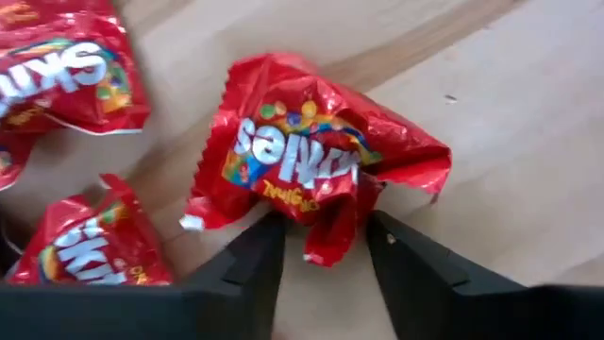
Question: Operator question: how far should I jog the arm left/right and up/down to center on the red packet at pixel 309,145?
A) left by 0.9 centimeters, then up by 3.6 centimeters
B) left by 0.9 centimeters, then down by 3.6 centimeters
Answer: A

